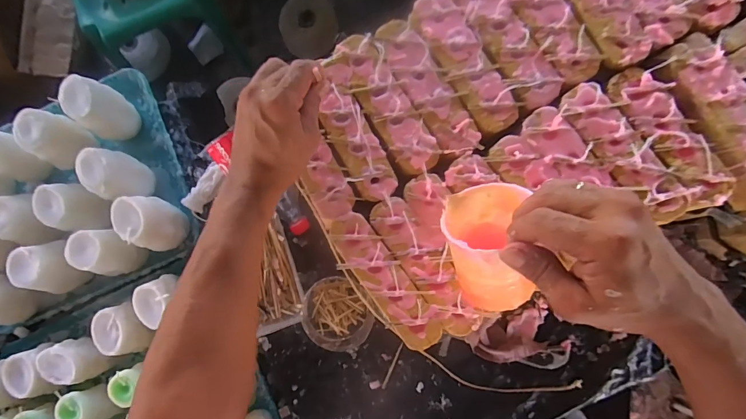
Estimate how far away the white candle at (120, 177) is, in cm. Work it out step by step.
Edges: (74, 168), (155, 185)
True size ≈ 13.5 cm
Size in pixels = √((155 - 74)² + (185 - 168)²) = 83 px
Focal length ≈ 390 px
Distance from the camera = focal length × true size / size in pixels = 390 × 13.5 / 83 = 63.4 cm
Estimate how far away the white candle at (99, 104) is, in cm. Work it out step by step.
Edges: (61, 83), (137, 134)
True size ≈ 15.2 cm
Size in pixels = √((137 - 61)² + (134 - 83)²) = 92 px
Distance from the camera = focal length × true size / size in pixels = 390 × 15.2 / 92 = 64.4 cm
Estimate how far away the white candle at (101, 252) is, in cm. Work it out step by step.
Edges: (66, 242), (145, 262)
True size ≈ 13.2 cm
Size in pixels = √((145 - 66)² + (262 - 242)²) = 81 px
Distance from the camera = focal length × true size / size in pixels = 390 × 13.2 / 81 = 63.6 cm
